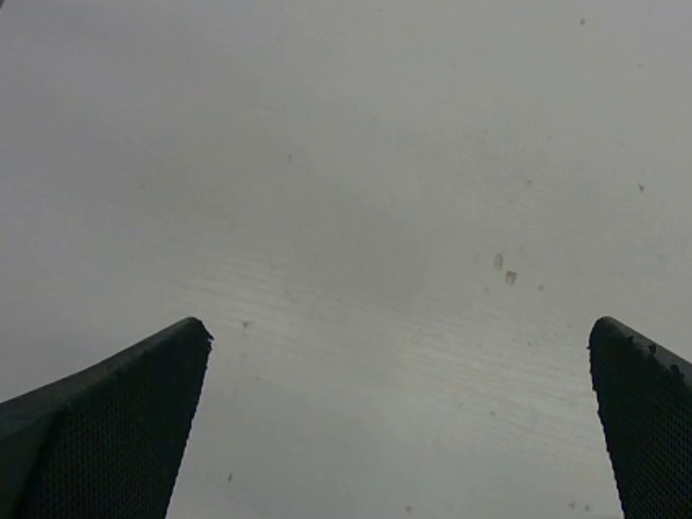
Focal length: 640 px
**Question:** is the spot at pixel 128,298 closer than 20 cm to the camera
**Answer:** no

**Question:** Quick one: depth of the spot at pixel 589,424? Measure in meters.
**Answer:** Estimated at 0.330 m.

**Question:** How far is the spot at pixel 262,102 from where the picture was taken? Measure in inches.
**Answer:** Around 14.1 in.

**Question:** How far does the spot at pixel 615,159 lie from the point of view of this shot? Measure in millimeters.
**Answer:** Depth: 360 mm.

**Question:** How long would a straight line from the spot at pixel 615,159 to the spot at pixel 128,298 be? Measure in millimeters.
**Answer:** About 280 mm, straight-line.

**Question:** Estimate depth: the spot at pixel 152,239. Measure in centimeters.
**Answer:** It's about 34.2 cm away.

